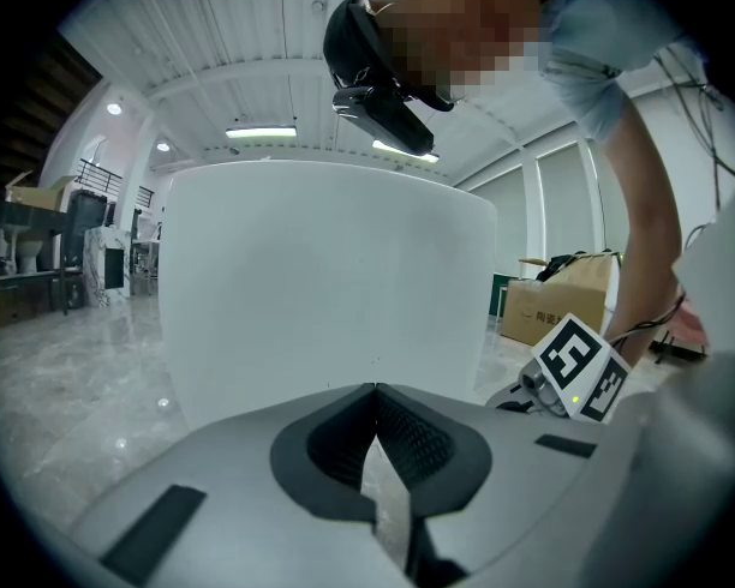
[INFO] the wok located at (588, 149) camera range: No wok visible
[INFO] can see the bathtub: Yes
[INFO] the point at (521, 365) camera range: 770 mm
